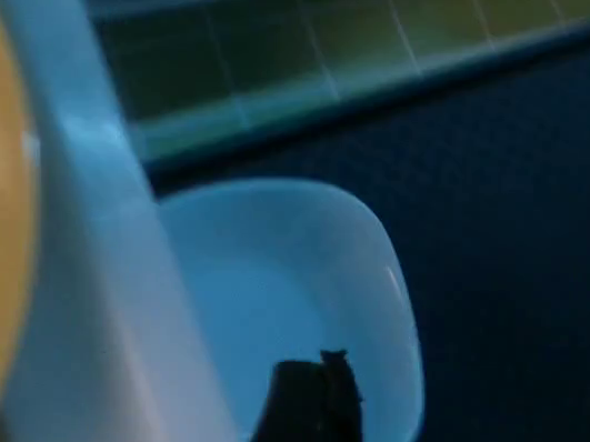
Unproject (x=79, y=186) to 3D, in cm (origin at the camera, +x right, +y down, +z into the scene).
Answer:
(-5.1, -0.8, 23.5)

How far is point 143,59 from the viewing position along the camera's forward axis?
40.9cm

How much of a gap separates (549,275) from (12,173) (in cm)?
30.1

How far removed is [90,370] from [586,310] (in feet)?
0.93

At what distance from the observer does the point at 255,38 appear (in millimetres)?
433

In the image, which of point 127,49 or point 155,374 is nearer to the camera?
point 155,374

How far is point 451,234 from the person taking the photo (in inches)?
17.37

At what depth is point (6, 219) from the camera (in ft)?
0.70

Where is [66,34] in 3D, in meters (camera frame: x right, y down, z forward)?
(-0.057, -0.046, 0.247)

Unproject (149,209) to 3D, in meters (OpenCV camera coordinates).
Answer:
(-0.036, -0.003, 0.244)

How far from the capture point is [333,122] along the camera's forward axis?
432 mm

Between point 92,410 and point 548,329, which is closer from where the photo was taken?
point 92,410

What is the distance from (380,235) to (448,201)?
5.6cm

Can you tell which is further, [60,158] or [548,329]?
[548,329]

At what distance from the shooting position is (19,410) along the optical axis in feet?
0.96

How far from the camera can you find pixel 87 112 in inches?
9.55

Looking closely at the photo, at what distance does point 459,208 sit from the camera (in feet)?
1.47

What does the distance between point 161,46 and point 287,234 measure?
9.5cm

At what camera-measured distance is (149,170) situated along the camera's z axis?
0.39m

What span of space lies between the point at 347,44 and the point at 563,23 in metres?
0.12

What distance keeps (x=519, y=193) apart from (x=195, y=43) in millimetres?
162
